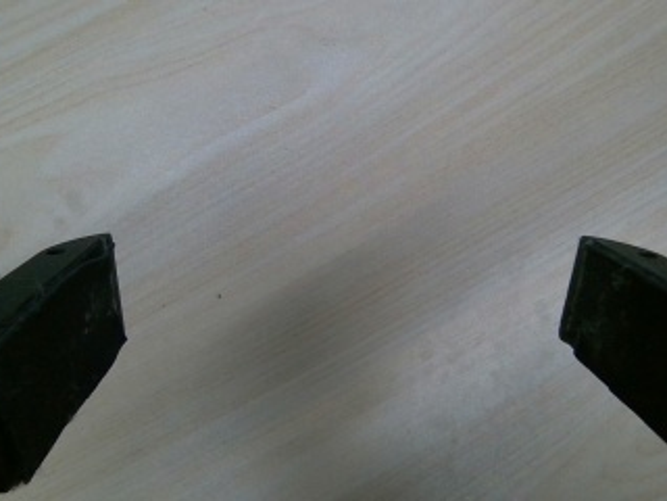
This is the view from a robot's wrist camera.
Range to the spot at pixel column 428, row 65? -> 15.2 centimetres, roughly.
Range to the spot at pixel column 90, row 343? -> 8.1 centimetres, roughly.
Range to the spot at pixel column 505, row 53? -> 15.4 centimetres, roughly.
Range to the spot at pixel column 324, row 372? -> 14.1 centimetres, roughly.
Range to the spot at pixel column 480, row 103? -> 15.2 centimetres, roughly.
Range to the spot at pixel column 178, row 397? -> 13.8 centimetres, roughly.
